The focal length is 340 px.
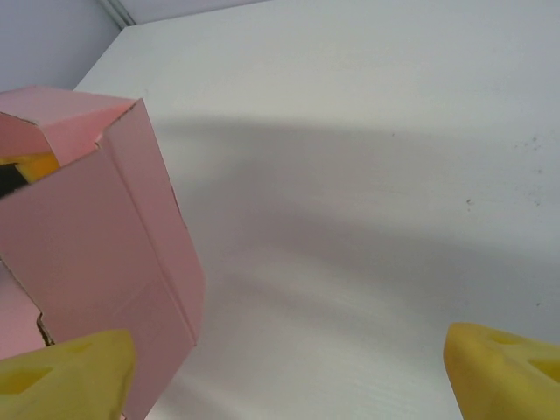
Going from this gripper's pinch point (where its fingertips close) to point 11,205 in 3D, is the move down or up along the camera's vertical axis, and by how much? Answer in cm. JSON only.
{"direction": "up", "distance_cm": 3.7}

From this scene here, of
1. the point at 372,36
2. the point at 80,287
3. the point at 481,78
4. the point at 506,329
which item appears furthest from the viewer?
the point at 372,36

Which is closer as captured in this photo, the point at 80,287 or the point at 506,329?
the point at 80,287

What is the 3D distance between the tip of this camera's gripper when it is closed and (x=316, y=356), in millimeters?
170

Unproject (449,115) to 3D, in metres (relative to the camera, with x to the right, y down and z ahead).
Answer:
(0.152, -0.086, 0.307)

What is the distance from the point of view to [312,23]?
1.524 feet

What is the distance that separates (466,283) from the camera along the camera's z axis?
0.765 ft

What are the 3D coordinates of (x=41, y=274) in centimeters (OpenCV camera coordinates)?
(-7.4, 2.0, 10.5)

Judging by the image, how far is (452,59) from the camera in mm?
339

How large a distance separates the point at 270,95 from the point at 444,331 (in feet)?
1.042

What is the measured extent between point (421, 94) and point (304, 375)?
275 mm

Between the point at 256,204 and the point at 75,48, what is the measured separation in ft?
1.987

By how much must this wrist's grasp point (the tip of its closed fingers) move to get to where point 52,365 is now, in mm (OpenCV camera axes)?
(-50, -3, -22)

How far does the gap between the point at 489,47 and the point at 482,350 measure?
1.155ft

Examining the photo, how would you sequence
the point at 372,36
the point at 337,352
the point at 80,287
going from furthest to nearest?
the point at 372,36 → the point at 337,352 → the point at 80,287

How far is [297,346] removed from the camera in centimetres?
25.5

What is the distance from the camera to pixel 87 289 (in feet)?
0.392

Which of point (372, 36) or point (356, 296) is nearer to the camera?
point (356, 296)

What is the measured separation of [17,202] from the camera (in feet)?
0.319

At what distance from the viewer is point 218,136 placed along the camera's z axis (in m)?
0.418

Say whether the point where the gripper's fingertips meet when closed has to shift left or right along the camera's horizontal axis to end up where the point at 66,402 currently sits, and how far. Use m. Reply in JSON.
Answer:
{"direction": "left", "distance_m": 0.044}

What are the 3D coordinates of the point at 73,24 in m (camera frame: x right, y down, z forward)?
(-0.412, -0.366, 0.669)

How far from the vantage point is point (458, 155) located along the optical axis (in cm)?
28.4

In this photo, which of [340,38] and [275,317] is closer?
[275,317]

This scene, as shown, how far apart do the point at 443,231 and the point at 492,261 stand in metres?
0.038

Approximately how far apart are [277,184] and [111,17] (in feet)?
2.128

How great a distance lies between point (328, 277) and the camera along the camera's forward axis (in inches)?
10.78
